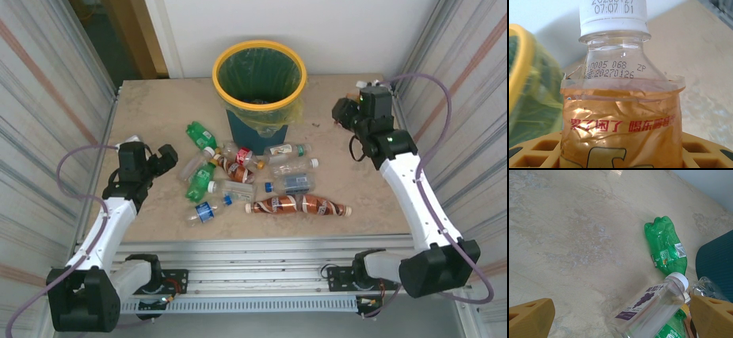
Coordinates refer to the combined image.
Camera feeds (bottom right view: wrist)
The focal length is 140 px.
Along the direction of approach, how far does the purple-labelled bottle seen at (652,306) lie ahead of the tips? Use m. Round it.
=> approximately 0.08 meters
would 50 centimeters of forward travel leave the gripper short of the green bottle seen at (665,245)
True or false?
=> false
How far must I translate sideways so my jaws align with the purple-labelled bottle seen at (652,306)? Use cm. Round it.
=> 5 centimeters to the right
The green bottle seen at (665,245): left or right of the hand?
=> right
